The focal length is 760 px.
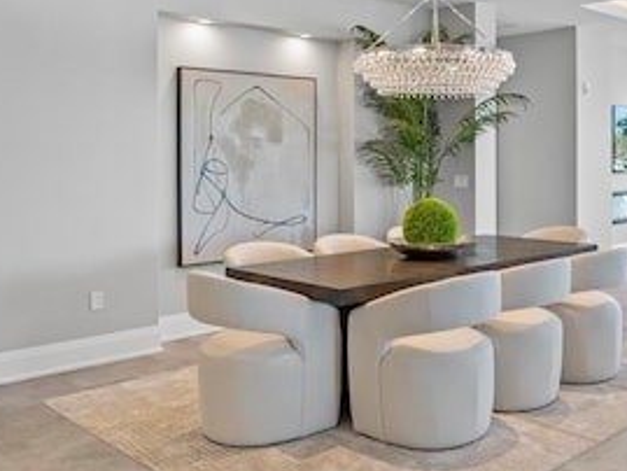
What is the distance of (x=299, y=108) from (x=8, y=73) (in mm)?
2218

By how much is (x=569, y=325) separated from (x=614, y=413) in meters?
0.62

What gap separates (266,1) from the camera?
5.84 m

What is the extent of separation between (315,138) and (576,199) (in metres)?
3.04

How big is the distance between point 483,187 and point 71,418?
3875 millimetres

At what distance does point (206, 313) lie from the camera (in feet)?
12.6

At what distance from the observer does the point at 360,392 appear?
12.5 feet

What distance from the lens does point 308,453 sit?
12.1ft

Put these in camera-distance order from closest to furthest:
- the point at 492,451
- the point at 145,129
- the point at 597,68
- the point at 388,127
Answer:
the point at 492,451
the point at 145,129
the point at 388,127
the point at 597,68

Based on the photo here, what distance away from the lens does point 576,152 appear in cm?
770

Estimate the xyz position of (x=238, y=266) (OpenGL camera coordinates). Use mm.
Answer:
(-398, -164, -4505)

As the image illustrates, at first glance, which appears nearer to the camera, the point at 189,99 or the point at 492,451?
the point at 492,451

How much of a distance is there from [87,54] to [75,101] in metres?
0.32

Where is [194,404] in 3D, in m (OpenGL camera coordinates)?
(-0.62, -0.91, -4.48)

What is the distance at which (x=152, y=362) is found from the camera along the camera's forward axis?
545cm

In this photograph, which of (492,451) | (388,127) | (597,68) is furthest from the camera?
(597,68)

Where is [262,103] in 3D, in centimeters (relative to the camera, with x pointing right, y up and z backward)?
(-39, 108, -621)

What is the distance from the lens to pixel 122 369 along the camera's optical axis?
209 inches

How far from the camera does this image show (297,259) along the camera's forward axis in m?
4.72

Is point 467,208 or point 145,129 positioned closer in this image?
point 145,129

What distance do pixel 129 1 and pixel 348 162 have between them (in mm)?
2174

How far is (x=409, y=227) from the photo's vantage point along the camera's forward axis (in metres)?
4.55
